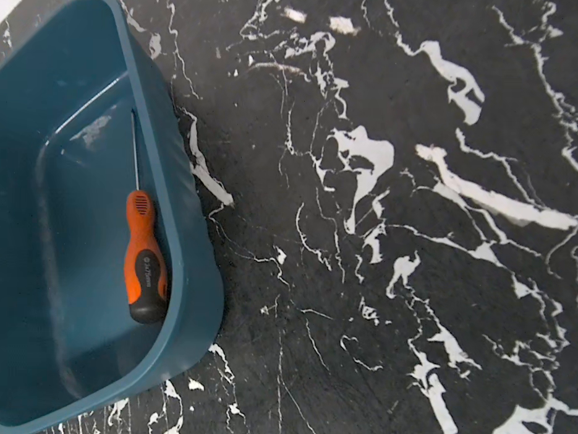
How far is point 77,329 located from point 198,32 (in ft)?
0.727

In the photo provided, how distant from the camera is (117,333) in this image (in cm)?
26.2

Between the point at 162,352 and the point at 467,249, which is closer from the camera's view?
the point at 162,352

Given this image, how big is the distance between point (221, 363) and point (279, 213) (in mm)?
89

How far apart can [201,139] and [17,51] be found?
0.152 meters

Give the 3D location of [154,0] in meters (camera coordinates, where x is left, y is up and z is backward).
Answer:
(0.111, 0.162, -0.344)

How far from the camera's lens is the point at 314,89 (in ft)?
0.863

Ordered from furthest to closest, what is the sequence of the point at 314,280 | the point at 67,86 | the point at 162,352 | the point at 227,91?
the point at 67,86, the point at 227,91, the point at 314,280, the point at 162,352

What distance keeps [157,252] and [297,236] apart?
90 mm

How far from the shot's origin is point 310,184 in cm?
24.5

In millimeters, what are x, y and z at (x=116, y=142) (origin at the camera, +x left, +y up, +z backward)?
(135, 54, -314)

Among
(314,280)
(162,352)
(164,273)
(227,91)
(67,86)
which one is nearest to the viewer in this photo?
(162,352)

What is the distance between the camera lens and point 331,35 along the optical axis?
270 mm

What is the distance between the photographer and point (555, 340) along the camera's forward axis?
0.185m

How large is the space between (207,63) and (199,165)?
0.073 meters

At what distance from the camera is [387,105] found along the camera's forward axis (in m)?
0.243

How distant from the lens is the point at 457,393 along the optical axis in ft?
0.623

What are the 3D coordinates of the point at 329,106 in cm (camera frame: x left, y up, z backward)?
(-2.1, 5.8, -25.6)

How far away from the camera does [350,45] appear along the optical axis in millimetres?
262

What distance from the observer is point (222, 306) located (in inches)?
9.09

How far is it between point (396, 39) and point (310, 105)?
0.055m

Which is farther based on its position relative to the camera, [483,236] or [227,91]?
[227,91]

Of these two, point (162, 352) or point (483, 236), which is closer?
point (162, 352)
